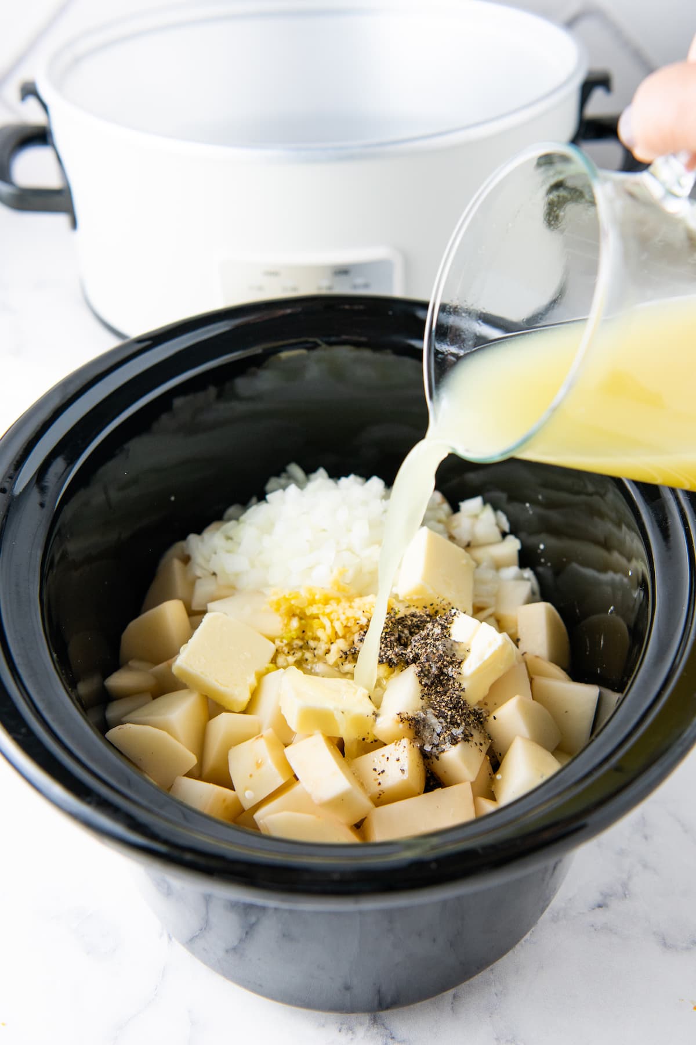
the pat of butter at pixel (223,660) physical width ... 3.4cm
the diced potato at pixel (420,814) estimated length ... 3.5cm
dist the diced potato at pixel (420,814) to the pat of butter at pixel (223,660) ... 9.1cm
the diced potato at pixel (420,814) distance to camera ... 41.9cm
